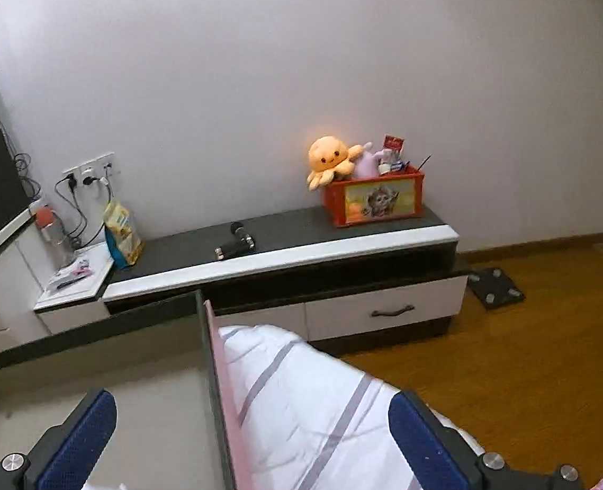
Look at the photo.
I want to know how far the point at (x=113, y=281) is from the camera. From the lens, the point at (x=113, y=281) is about 0.991 m away.
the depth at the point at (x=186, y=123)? Measured from the camera, the point at (x=186, y=123) is 1.063 m away.
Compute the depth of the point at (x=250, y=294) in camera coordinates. The point at (x=250, y=294) is at a depth of 0.995 m.
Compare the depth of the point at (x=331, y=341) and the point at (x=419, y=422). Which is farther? Looking at the point at (x=331, y=341) and the point at (x=419, y=422), the one further back is the point at (x=331, y=341).
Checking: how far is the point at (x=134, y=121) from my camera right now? The point at (x=134, y=121) sits 1.017 m from the camera.
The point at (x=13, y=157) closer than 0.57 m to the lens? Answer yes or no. No
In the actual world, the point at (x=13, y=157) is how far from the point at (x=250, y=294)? The vector from the point at (x=13, y=157) to the point at (x=250, y=294) has a length of 1.139 m.
